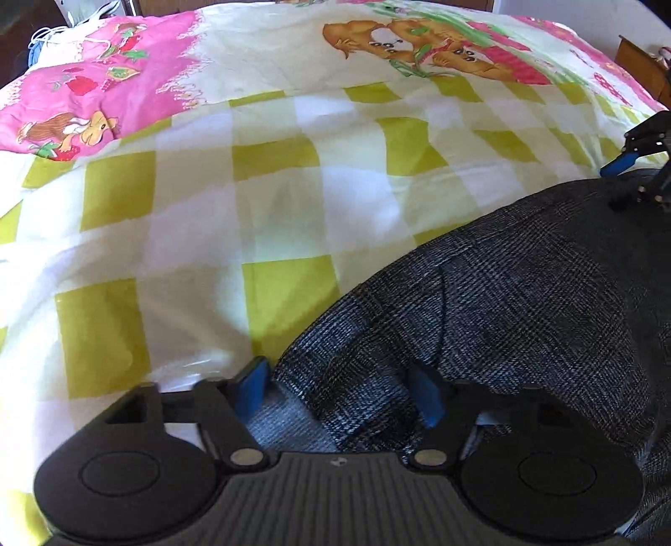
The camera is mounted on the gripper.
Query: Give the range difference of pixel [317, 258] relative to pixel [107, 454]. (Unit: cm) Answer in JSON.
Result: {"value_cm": 14.7}
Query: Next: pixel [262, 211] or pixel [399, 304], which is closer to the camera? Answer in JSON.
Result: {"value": "pixel [399, 304]"}
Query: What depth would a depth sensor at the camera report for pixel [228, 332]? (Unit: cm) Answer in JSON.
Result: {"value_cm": 16.3}
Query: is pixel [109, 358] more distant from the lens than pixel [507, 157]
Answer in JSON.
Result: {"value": false}
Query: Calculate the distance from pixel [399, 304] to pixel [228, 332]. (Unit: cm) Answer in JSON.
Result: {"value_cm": 9.3}
